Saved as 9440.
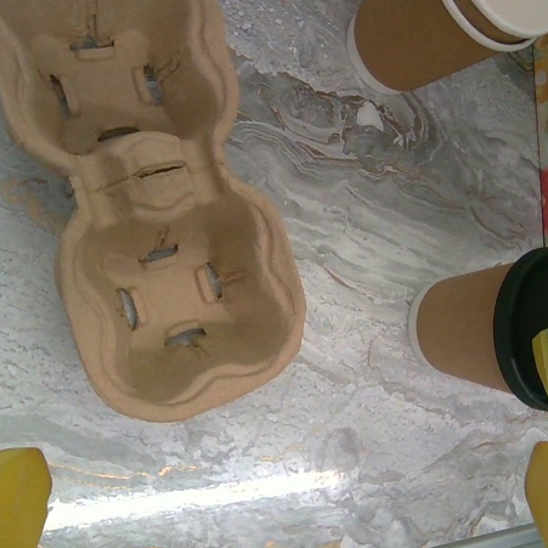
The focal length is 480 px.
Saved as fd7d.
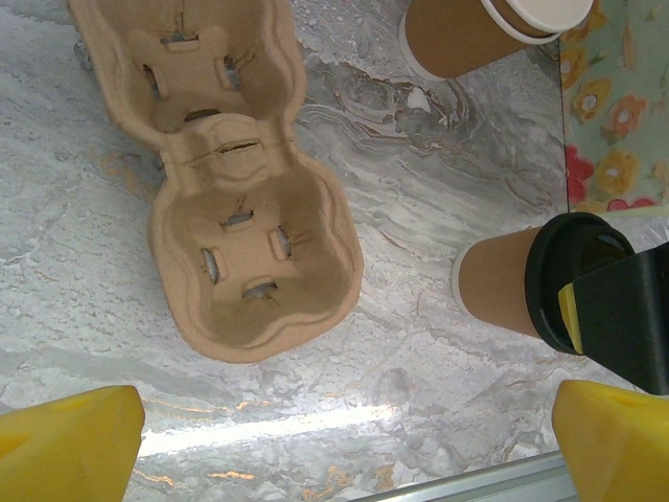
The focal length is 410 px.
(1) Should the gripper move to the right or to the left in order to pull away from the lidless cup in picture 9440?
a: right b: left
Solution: b
